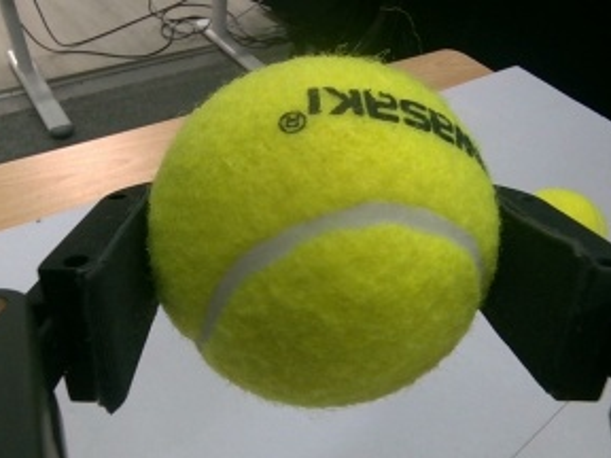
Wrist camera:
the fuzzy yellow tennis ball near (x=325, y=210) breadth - 2.6 inches
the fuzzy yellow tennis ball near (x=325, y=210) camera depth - 2.8 inches
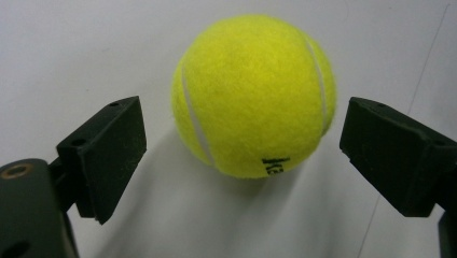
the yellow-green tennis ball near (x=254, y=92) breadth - 2.3 inches
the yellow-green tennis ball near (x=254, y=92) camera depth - 2.8 inches
